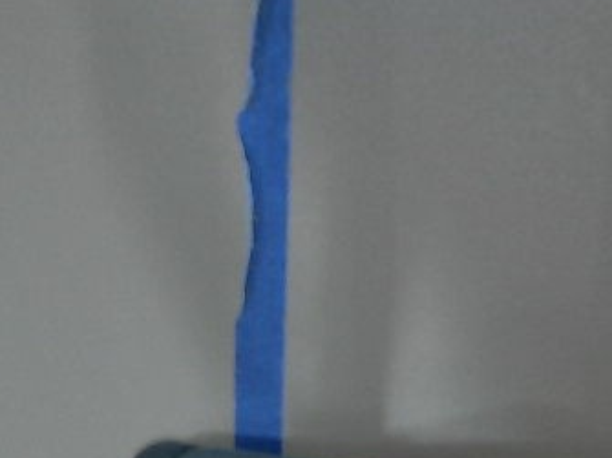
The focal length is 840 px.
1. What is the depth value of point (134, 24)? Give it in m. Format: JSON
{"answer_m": 0.164}
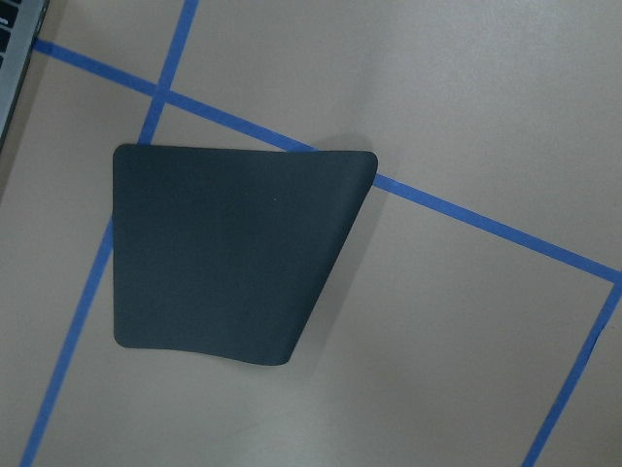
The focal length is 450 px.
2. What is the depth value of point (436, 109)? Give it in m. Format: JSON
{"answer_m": 0.342}
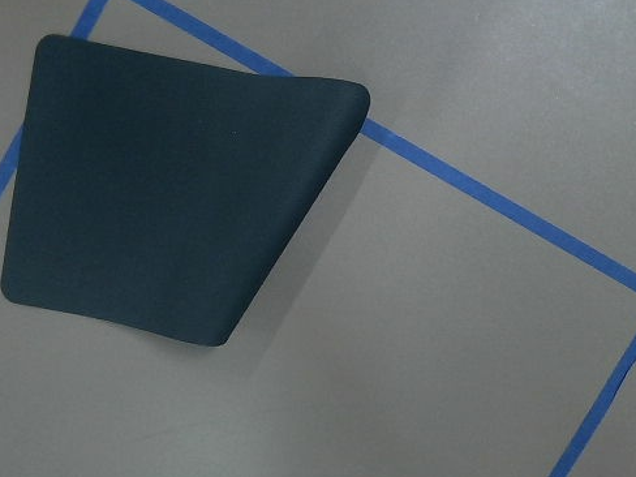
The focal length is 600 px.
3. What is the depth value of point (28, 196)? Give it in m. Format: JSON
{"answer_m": 0.372}
